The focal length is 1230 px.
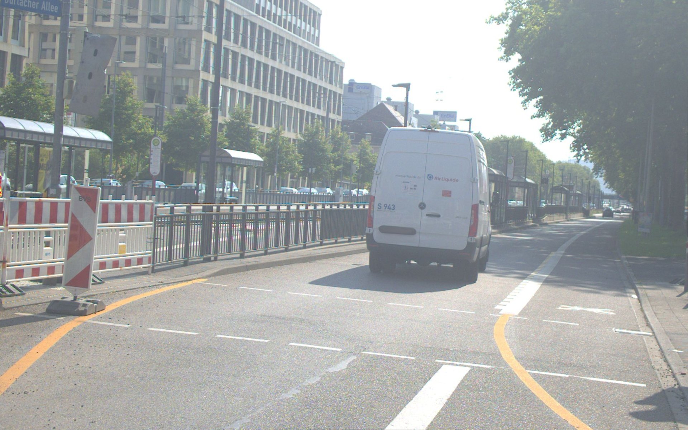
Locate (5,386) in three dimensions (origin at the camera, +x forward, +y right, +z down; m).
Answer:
(8.42, -2.30, 1.20)

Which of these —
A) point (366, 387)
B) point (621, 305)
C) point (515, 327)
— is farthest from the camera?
point (621, 305)

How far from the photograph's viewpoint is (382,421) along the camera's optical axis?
8.18 m

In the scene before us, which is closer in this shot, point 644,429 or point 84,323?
point 644,429

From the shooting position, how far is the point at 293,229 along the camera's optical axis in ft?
79.3

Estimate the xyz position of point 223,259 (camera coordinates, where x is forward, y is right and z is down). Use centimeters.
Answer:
(2028, -196, 80)

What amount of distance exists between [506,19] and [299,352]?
39.0m

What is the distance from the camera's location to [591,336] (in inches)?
565

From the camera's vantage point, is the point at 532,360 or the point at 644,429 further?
the point at 532,360

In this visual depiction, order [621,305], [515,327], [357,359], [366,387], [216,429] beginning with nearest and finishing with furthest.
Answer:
[216,429]
[366,387]
[357,359]
[515,327]
[621,305]

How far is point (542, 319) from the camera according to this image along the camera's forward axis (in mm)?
15830

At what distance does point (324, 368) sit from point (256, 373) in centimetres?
75

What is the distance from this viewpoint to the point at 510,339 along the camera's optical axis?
13333 mm

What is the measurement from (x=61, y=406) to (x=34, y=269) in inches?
236

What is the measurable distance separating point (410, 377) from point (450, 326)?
413cm

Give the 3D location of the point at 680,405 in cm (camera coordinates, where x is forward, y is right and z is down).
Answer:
(977, 269, 154)

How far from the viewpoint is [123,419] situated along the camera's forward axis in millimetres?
7647

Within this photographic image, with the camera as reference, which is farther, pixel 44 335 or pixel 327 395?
pixel 44 335

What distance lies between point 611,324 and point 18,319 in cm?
792

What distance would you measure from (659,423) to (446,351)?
10.5ft

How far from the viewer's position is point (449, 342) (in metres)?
12.5

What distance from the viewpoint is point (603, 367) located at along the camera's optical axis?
11938mm

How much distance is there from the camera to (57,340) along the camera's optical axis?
1058cm
